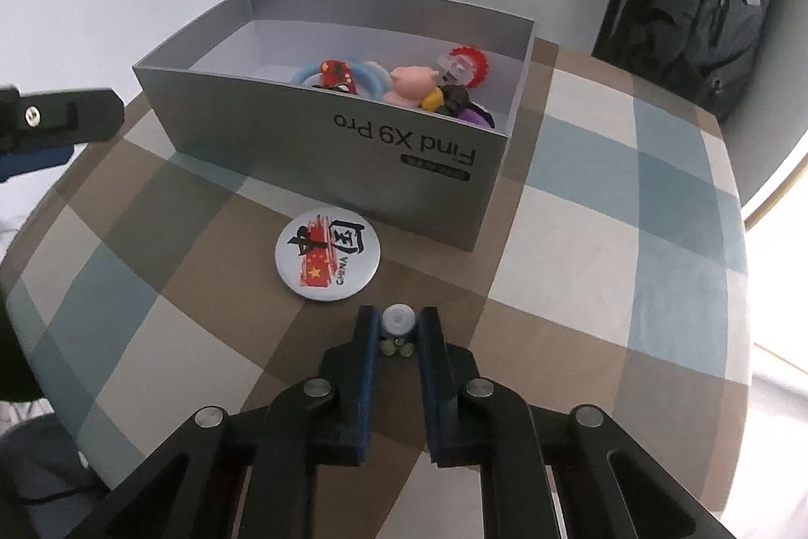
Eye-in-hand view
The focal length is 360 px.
1. If the grey box @ (x=419, y=171) were used as a stand-in for the size of the round white badge @ (x=326, y=255), would that underestimate or overestimate the size of the round white badge @ (x=326, y=255)?
A: underestimate
B: overestimate
B
2. Would a small pan to the right move the black backpack @ (x=665, y=27) closer to the edge of the picture?
A: no
B: yes
A
3. If the round white badge @ (x=326, y=255) were laid flat and centered on top of the grey box @ (x=419, y=171), would it overhang the edges?
A: yes
B: no
B
